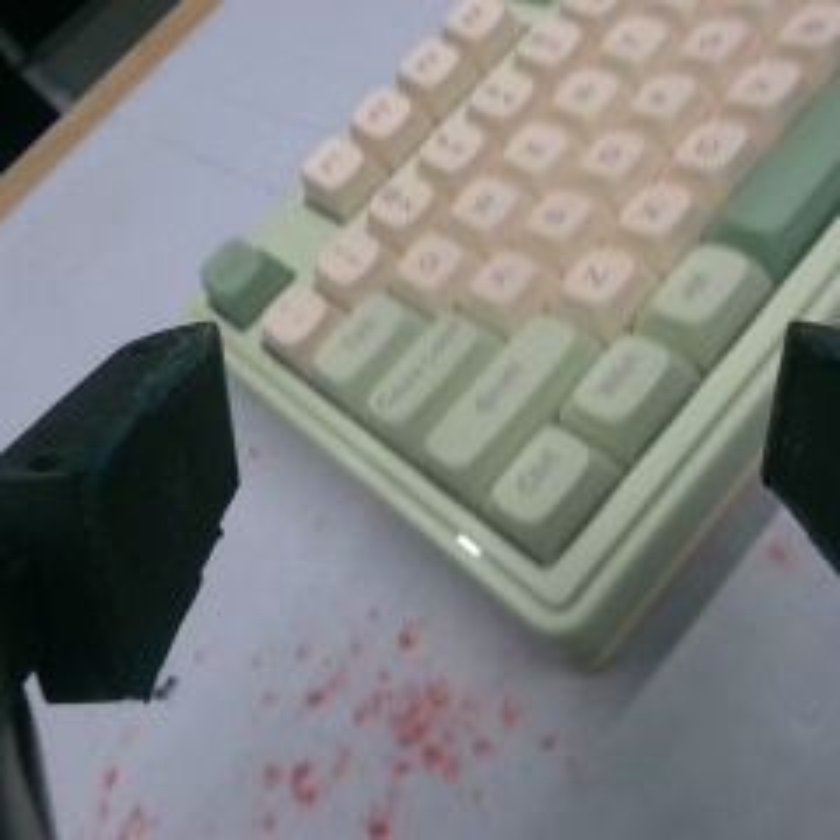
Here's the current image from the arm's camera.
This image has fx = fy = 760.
<question>For someone standing behind the camera and facing the same way, is the green space bar to their left or right of the Ctrl key at pixel (551, 488)?</question>
<answer>right</answer>
<question>If the green space bar started tipping sideways toward the Ctrl key at pixel (551, 488), which side of the green space bar, right or left as the camera sees it, would need a brace?</question>
<answer>left</answer>
<question>Suppose a sheet of paper hides the photo's right half. Would most of the keyboard at pixel (635, 180) be hidden?</question>
<answer>yes</answer>
